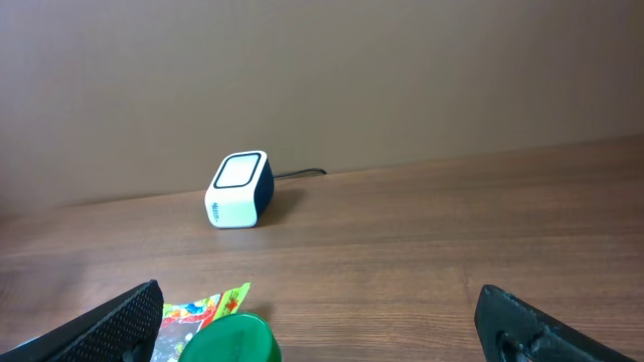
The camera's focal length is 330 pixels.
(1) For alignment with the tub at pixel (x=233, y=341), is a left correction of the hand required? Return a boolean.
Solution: true
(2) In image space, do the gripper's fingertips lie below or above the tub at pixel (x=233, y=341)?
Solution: above
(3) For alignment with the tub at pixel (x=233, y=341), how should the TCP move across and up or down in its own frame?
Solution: 58 mm left, 121 mm down
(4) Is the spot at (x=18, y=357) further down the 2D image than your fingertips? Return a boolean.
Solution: true
